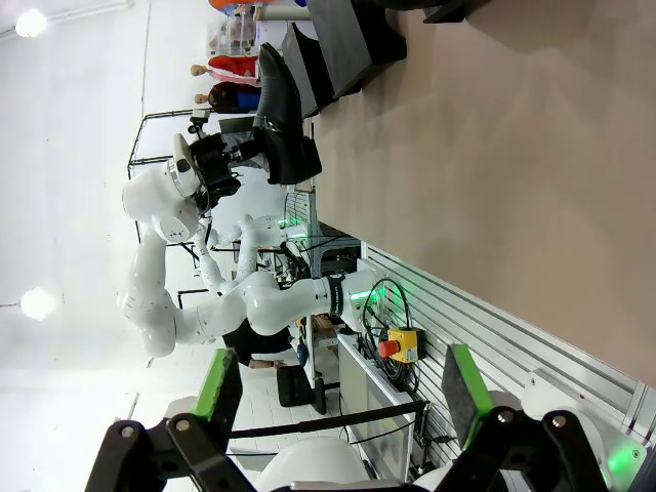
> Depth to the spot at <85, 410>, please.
3.11m.
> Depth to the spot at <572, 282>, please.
0.28m.
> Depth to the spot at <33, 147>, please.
4.12m.
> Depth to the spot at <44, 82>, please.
4.07m.
